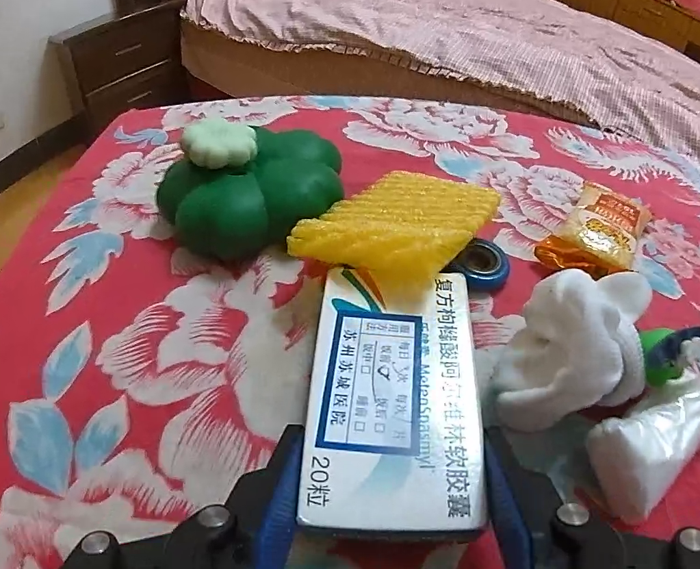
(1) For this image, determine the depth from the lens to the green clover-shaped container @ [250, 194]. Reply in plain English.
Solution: The green clover-shaped container @ [250, 194] sits about 6.9 inches away.
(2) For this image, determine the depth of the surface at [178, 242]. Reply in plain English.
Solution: The surface at [178, 242] sits about 7.6 inches away.
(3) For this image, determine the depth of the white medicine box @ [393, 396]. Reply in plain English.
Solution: The white medicine box @ [393, 396] sits about 4.5 inches away.
